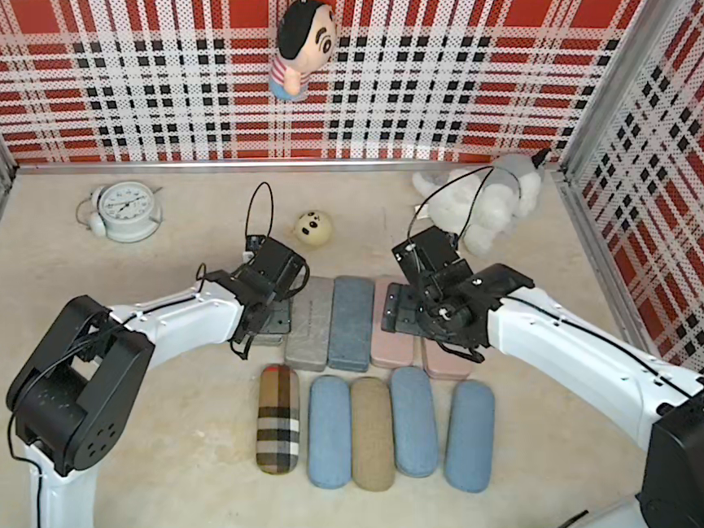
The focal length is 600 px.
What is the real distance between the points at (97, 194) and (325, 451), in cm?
62.0
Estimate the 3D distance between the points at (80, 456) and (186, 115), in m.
0.817
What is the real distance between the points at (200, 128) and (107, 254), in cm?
32.4
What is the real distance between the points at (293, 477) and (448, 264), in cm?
38.7
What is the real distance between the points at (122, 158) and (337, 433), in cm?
73.7
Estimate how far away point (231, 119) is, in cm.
121.3
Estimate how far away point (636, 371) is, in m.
0.488
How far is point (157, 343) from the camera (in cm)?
54.6
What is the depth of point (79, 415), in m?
0.505
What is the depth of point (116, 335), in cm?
54.5
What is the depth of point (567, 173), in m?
1.255
